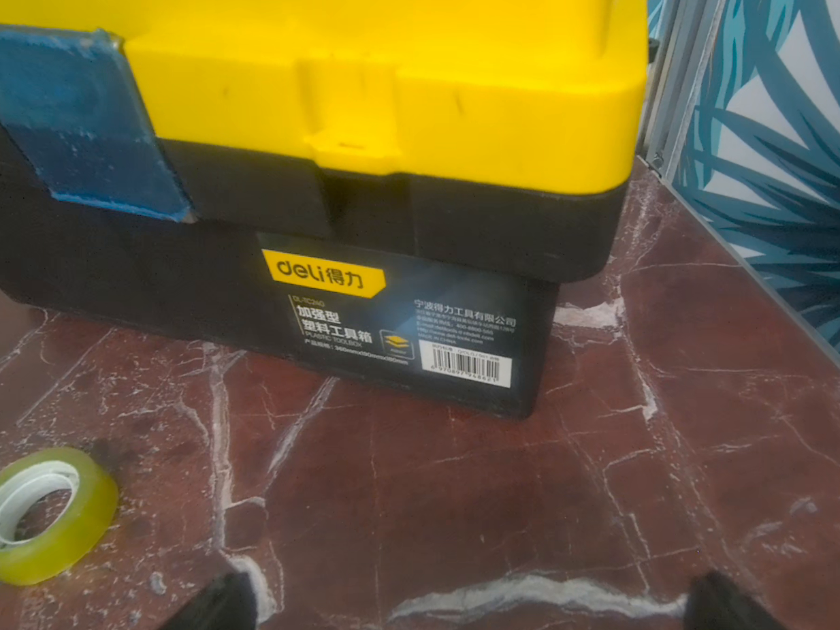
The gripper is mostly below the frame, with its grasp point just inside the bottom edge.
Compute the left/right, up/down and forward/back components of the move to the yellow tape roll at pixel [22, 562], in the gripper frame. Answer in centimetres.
left: 17.2, down: 6.4 and forward: 5.6
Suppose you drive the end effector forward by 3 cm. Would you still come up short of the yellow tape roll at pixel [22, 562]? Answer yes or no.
yes
